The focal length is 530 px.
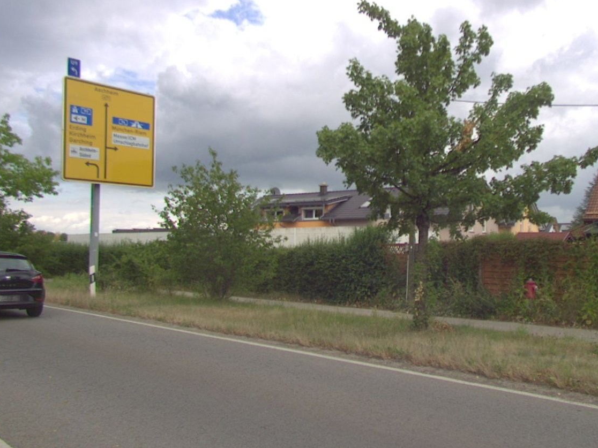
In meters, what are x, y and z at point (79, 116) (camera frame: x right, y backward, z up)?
(-7.73, -20.15, 3.70)

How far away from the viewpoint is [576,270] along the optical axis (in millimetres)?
12690

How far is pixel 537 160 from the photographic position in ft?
30.5

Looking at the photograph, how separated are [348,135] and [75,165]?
571 inches

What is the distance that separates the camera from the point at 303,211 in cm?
4156

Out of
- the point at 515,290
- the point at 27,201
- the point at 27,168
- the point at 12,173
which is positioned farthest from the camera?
the point at 27,201

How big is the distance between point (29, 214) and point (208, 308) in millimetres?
15864

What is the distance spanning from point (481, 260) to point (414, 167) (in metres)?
7.41

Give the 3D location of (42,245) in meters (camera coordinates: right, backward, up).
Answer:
(-11.06, -24.78, -0.93)

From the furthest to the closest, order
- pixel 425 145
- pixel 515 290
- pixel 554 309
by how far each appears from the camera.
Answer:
pixel 515 290 → pixel 554 309 → pixel 425 145

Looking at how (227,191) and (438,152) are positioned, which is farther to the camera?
(227,191)

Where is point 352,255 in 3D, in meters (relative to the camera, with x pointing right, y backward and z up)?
(1.75, -17.13, -0.99)

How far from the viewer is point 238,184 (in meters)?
13.4

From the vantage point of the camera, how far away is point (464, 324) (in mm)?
12170

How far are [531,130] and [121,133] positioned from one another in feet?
54.7

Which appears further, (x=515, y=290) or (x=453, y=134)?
(x=515, y=290)

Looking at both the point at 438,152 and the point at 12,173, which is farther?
the point at 12,173

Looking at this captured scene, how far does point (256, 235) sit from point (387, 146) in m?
7.15

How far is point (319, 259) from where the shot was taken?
18.0 metres

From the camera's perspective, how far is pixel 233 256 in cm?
1369

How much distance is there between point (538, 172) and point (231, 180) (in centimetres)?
733

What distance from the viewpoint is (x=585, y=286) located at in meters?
12.3

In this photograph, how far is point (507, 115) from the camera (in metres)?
9.75
